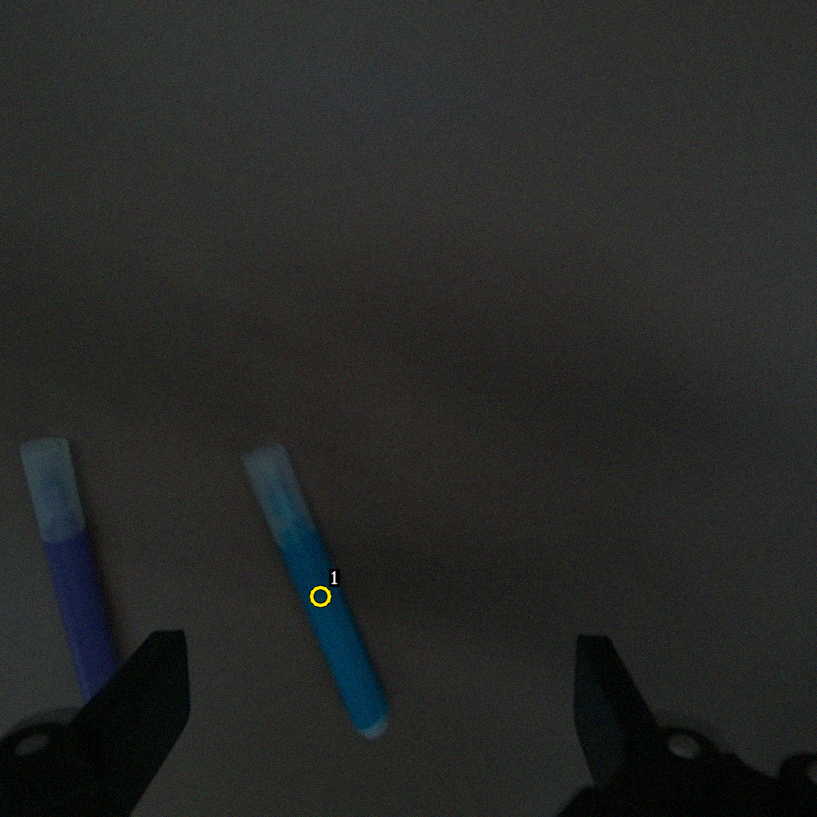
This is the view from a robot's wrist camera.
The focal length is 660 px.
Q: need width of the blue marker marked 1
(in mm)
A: 16mm
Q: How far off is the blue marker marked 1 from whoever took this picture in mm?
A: 249mm
